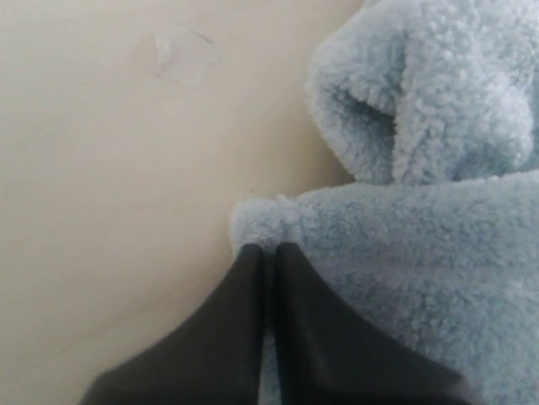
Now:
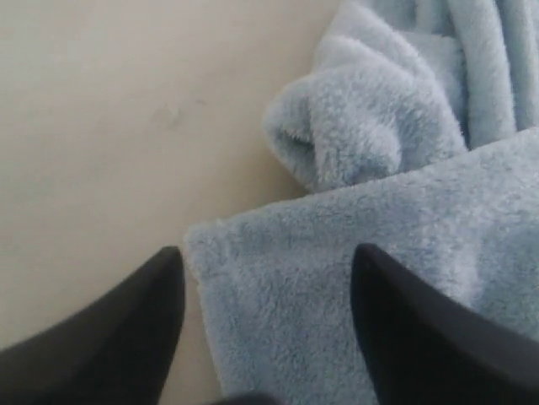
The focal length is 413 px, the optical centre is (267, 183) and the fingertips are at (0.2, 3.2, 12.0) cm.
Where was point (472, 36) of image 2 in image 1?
out of view
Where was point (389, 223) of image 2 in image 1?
[517, 247]
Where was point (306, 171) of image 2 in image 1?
[364, 154]
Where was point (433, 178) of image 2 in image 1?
out of view
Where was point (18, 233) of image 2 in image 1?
out of view
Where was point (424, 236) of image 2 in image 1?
out of view
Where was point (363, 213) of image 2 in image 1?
[474, 227]
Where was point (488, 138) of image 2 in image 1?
out of view
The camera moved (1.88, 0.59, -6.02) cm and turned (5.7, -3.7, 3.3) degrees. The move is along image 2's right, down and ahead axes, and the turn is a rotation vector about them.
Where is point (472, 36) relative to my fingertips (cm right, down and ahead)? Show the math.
Same point in image 1: out of view, so can't triangulate
Depth ≈ 20.3 cm
Right of the camera ≈ 9.9 cm
Down from the camera ≈ -7.1 cm
Offset = (right, down, depth) − fingertips = (9.9, -7.1, 20.3) − (0.2, 3.2, 12.0) = (9.7, -10.3, 8.3) cm
Between the fingers? no
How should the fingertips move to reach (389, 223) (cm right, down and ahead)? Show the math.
Same point in image 1: (517, 247)
Lens distortion: small
With the camera's turn undone = (517, 247) rotated by (-5.7, 3.7, -3.3) degrees = (565, 277)
Shift in x = 565 − 389 = 176 px
Pixels from centre = 565 − 267 = 298 px
Depth = (focal length × move right − pixels from centre × move ahead) ÷ shift = (413 × 1.88 − 298 × (-6.02)) ÷ 176 = (776.44 − (-1793.96)) ÷ 176 = 2570.4 ÷ 176 = 14.6 cm
Right of the camera = (x − centre x) × depth ÷ focal length = (389 − 267) × 14.6 ÷ 413 = 4.3 cm
Down from the camera = (y − centre y) × depth ÷ focal length = (223 − 183) × 14.6 ÷ 413 = 1.4 cm
Offset = (right, down, depth) − fingertips = (4.3, 1.4, 14.6) − (0.2, 3.2, 12.0) = (4.1, -1.8, 2.6) cm
Between the fingers? no
